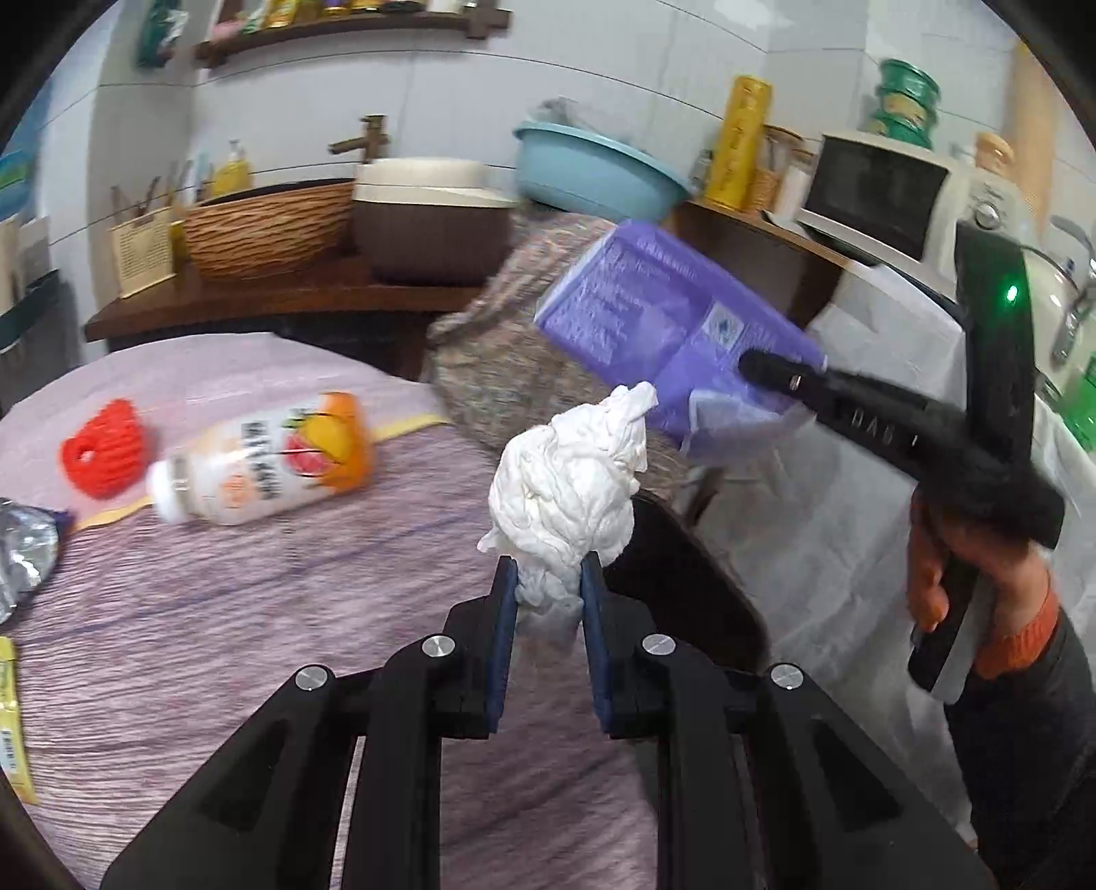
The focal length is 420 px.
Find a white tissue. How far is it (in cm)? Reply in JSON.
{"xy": [565, 483], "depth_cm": 11.4}
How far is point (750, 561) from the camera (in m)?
0.613
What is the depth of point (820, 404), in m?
0.113
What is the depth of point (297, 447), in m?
0.194
